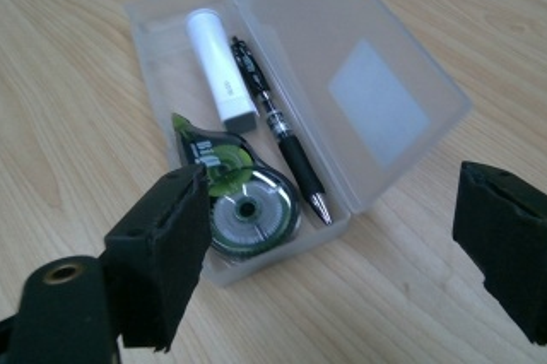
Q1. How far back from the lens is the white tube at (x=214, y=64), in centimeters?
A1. About 22.2 centimeters.

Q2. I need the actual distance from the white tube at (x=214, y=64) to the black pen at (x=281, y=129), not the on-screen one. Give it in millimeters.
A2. About 59 millimeters.

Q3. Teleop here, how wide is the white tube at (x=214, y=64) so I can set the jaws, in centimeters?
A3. About 2.0 centimeters.

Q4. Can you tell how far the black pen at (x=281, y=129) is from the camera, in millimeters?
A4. About 208 millimeters.

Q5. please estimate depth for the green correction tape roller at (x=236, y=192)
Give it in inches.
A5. About 7.2 inches.

